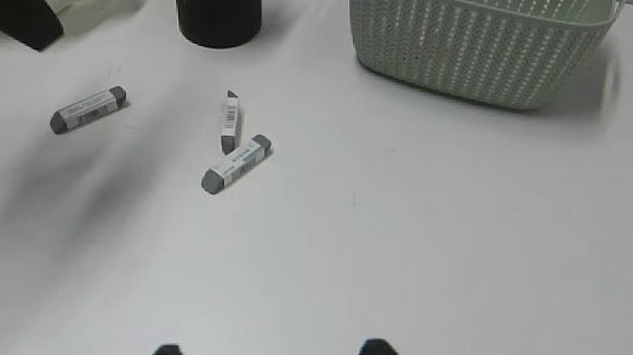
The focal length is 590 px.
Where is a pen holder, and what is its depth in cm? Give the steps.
Location: (217, 22)
Edge pixels: (180, 23), (261, 23)
Size in pixels = 261 - 180 = 81 px
Real size ≈ 7.3 cm
Distance from the camera = focal length * real size / size in pixels = 590 * 7.3 / 81 = 53.2 cm
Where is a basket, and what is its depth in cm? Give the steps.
Location: (494, 51)
Edge pixels: (358, 53), (587, 53)
Size in pixels = 587 - 358 = 229 px
Real size ≈ 17.2 cm
Distance from the camera = focal length * real size / size in pixels = 590 * 17.2 / 229 = 44.3 cm
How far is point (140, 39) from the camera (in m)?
0.531
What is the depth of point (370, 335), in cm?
36.8
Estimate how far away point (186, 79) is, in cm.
50.3
